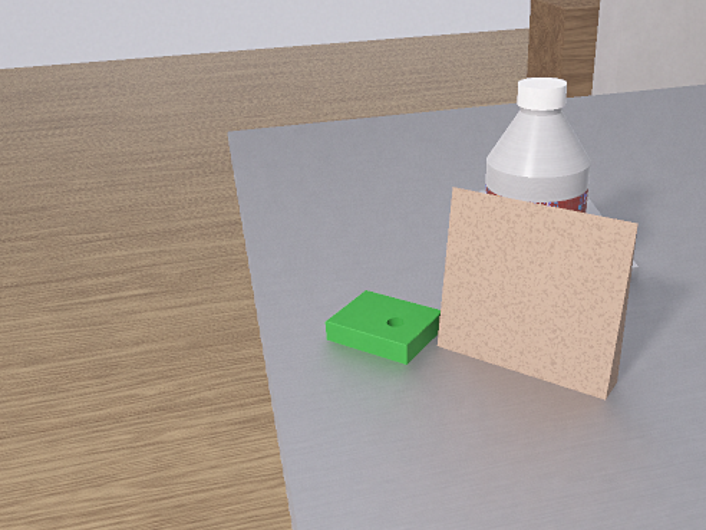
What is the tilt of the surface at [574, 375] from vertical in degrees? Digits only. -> 11
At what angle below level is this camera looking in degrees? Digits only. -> 27
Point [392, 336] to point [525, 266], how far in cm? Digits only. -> 10
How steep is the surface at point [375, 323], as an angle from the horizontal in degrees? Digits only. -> 0
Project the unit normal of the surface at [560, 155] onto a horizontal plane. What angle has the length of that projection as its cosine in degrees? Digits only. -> 33
